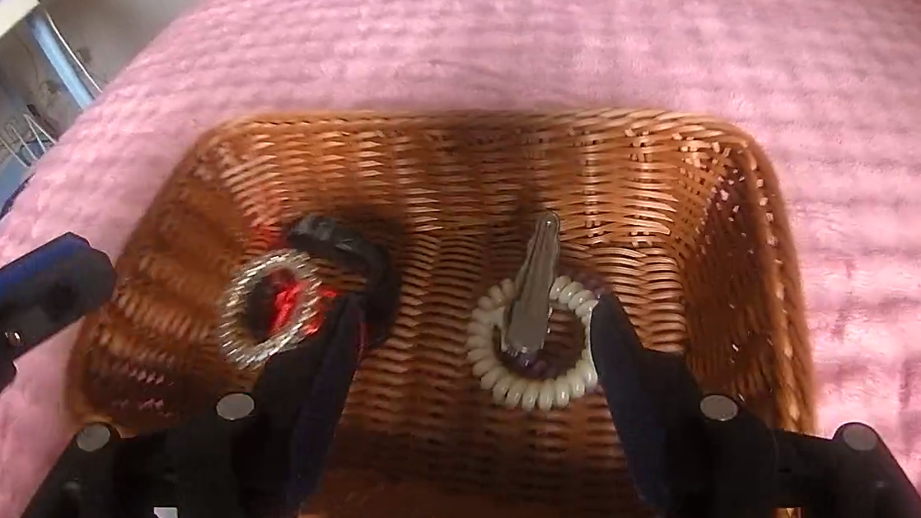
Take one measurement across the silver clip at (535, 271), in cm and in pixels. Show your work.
Real size ≈ 5.7 cm
Opposite edges: (520, 354), (547, 212)
Apparent size = √((547 - 520)² + (354 - 212)²) = 145 px
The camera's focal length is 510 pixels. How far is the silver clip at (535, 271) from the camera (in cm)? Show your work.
Depth = focal length × real size / apparent size = 510 × 5.7 / 145 = 20.0 cm
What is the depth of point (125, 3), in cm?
143.3
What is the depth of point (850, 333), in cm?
18.4
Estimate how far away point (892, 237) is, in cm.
21.1
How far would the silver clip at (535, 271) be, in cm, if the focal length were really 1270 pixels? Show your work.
Depth = focal length × real size / apparent size = 1270 × 5.7 / 145 = 49.9 cm
